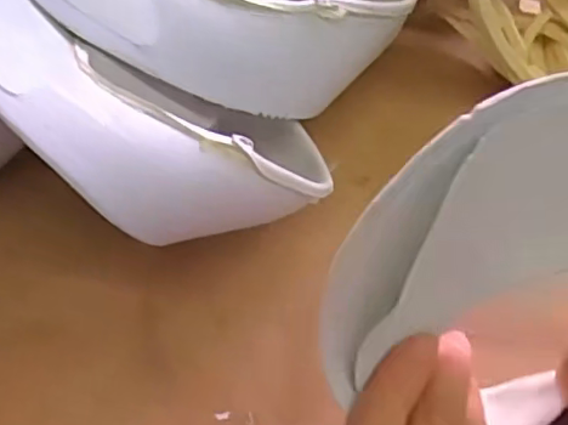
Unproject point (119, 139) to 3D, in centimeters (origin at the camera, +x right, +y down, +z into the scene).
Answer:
(-5.2, -2.3, 22.1)

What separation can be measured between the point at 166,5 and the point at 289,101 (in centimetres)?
6.0

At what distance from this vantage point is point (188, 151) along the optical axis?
0.757ft

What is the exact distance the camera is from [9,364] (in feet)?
0.868

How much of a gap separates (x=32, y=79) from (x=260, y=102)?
8.9cm

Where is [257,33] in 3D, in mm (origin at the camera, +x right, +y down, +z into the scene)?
(-10, -68, 263)

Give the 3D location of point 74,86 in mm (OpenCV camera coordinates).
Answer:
(-67, -40, 223)

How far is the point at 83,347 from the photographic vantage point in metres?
0.266

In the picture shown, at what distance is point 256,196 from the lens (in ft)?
0.801

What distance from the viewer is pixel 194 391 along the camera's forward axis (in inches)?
10.07

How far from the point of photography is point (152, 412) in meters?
0.251

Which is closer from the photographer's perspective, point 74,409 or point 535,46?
point 74,409

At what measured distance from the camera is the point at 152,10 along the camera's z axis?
25.3cm

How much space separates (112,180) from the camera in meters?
0.219

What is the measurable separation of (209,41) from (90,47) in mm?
43

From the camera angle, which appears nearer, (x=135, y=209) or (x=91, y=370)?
(x=135, y=209)

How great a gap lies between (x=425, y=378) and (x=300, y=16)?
0.147m

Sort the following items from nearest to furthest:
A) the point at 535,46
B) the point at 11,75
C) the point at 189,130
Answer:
the point at 11,75 → the point at 189,130 → the point at 535,46

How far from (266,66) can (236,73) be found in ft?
0.042

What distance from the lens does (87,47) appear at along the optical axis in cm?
24.2

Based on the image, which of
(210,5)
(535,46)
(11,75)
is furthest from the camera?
(535,46)

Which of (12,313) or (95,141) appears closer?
(95,141)

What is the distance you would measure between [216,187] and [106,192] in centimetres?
3.8
